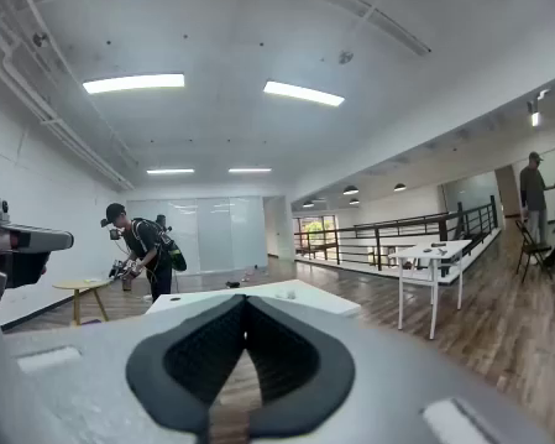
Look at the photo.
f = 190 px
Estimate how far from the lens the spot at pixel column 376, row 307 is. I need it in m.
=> 2.154 meters
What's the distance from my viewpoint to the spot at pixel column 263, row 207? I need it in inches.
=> 254.5 inches
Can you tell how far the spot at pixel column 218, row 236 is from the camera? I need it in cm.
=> 527.1 centimeters
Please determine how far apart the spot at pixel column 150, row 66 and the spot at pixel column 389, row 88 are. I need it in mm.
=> 3913 millimeters
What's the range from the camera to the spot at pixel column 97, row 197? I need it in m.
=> 3.015 meters
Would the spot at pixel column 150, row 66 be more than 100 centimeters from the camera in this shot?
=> yep
